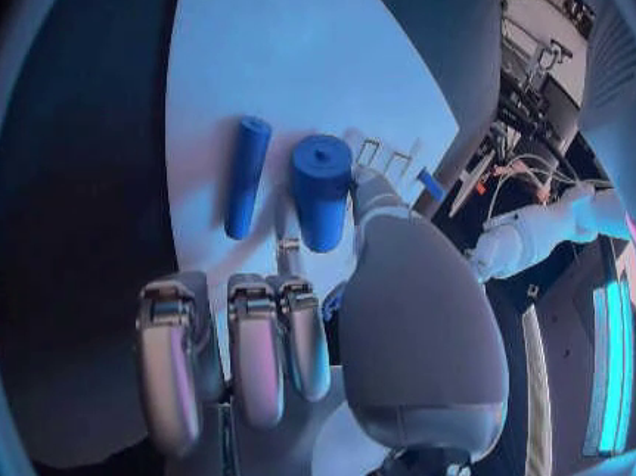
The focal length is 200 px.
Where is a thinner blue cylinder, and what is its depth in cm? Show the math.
Pixel: (248, 173)
Edge pixels: (233, 239), (256, 119)
Size in pixels = √((256 − 233)² + (239 − 119)²) = 122 px
Physical size ≈ 5.0 cm
Distance from the camera = focal length × physical size ÷ size in pixels = 200 × 5.0 ÷ 122 = 8.2 cm
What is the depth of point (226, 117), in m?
0.071
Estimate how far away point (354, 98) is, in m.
0.112
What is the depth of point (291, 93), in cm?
8.5
